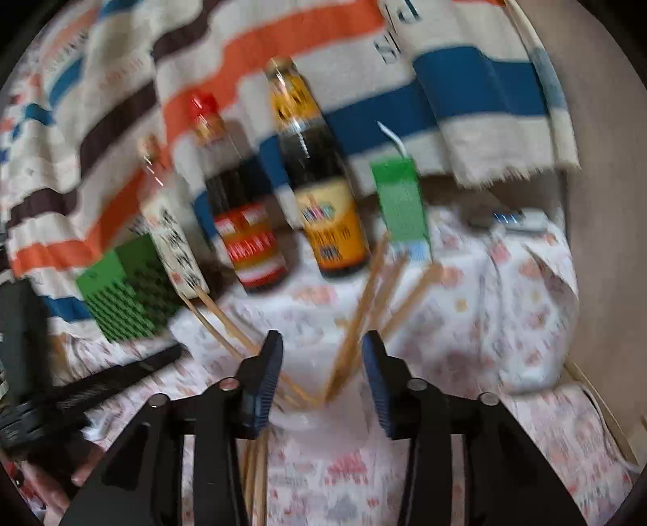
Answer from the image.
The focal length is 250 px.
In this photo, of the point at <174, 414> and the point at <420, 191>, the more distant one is the point at <420, 191>.
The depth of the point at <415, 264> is 23.8cm.
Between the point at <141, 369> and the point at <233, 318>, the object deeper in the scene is the point at <233, 318>.
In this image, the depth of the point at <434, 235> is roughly 27.8cm.
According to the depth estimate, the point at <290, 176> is 23.3cm from the camera.
